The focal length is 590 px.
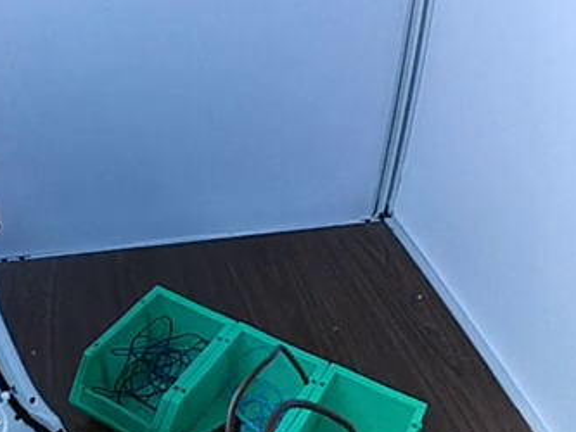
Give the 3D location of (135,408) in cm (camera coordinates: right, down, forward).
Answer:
(-17.8, 22.9, 65.4)

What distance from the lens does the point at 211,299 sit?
832mm

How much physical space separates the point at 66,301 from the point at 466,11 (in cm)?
71.7

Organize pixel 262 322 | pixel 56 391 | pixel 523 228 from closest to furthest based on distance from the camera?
pixel 56 391 → pixel 523 228 → pixel 262 322

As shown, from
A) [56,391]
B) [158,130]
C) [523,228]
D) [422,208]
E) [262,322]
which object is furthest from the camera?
[422,208]

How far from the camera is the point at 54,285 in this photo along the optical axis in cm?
81.5

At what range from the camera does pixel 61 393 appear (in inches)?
25.88

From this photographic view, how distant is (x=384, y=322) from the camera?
0.831 m

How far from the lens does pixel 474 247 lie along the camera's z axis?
0.847m

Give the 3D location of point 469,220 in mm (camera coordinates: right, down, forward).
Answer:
(274, 6, 858)

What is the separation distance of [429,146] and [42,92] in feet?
1.993

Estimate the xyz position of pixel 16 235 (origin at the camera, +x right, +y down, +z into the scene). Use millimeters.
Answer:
(-443, 31, 891)

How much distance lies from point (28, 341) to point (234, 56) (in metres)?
0.503

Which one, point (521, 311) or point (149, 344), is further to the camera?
point (521, 311)

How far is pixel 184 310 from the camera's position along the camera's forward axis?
0.704 m

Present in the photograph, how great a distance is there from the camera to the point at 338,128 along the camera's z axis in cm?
98.5

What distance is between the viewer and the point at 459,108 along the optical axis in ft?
2.801

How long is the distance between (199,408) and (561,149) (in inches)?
20.73

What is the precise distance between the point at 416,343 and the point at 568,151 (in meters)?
0.336

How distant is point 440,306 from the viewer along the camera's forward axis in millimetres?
872

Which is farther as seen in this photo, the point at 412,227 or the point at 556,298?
the point at 412,227

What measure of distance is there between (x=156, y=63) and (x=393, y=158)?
0.451m

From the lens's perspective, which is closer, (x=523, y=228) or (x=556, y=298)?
(x=556, y=298)
